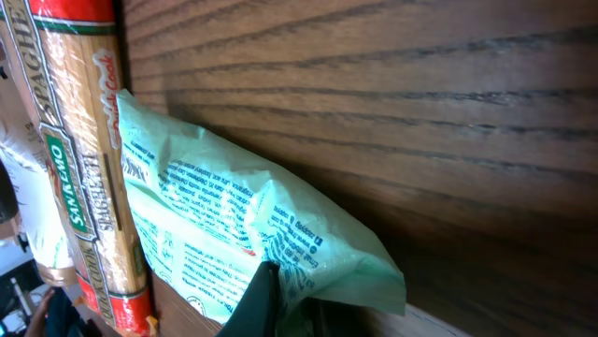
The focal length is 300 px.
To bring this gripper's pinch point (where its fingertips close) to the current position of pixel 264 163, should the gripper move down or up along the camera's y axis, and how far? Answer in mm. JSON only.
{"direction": "up", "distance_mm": 36}

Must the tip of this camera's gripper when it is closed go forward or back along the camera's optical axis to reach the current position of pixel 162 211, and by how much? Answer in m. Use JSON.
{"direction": "forward", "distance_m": 0.023}

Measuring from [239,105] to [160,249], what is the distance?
70 mm

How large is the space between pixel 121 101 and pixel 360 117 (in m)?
0.094

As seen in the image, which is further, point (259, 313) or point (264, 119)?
point (264, 119)

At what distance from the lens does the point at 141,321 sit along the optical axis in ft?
0.785

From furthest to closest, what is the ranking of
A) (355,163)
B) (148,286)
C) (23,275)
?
1. (23,275)
2. (148,286)
3. (355,163)

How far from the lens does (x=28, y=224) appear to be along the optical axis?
0.839 feet

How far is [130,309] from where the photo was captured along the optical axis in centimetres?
22.9

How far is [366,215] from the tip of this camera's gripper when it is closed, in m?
0.030

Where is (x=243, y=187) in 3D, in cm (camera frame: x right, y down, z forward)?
(-1.6, 0.6, 9.3)

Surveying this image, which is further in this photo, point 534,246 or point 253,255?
point 253,255

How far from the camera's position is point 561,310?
6.3 centimetres

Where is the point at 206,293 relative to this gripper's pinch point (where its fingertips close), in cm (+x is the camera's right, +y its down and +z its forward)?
(-3.4, 1.4, 2.2)

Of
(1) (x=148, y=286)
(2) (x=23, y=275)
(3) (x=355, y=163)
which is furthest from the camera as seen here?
(2) (x=23, y=275)

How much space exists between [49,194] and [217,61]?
8.24 inches

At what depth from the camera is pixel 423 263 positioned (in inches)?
3.17

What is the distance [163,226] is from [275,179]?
58 millimetres

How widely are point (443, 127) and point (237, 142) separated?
7.3 cm

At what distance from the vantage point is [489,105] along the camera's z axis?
2.40 inches

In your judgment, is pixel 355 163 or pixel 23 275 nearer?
pixel 355 163

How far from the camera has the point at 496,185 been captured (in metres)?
0.064

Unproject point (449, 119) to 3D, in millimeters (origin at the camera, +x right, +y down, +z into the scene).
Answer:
(34, -11, 66)

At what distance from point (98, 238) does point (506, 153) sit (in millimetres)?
221

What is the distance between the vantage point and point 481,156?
6.4 cm

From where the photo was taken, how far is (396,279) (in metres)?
0.074

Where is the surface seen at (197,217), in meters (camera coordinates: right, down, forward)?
(-0.035, 0.018, 0.107)
